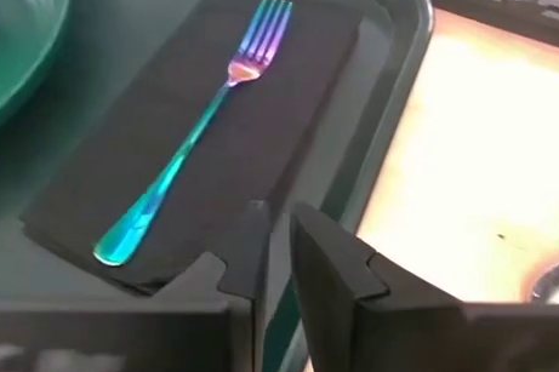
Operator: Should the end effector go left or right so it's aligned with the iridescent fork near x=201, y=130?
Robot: left
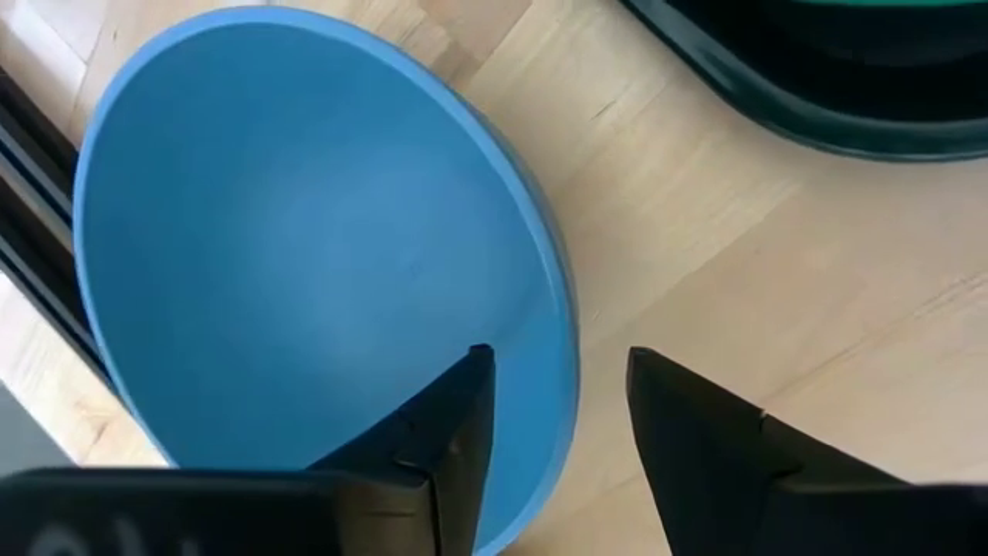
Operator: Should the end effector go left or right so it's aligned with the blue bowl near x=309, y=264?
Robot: left
